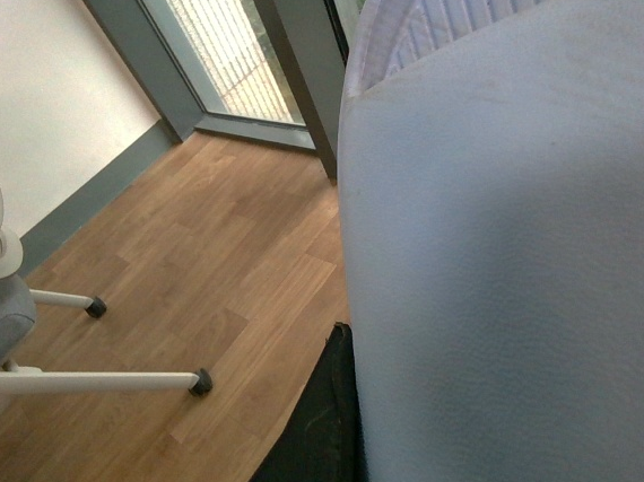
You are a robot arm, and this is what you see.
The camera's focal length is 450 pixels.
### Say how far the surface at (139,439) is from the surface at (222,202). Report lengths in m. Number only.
0.678

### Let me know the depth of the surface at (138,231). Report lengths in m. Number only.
1.362

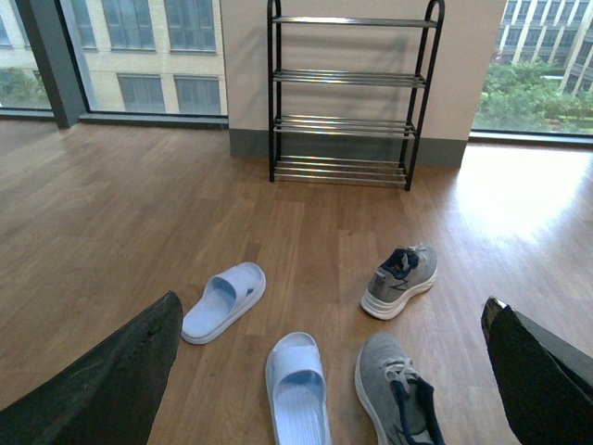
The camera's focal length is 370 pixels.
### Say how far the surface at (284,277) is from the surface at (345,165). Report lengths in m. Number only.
0.705

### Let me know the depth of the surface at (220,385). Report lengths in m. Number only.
0.644

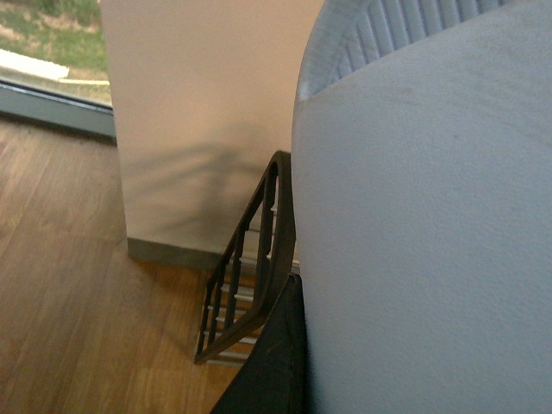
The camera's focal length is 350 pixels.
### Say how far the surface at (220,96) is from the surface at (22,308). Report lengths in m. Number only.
0.619

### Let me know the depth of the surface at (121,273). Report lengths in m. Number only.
0.765

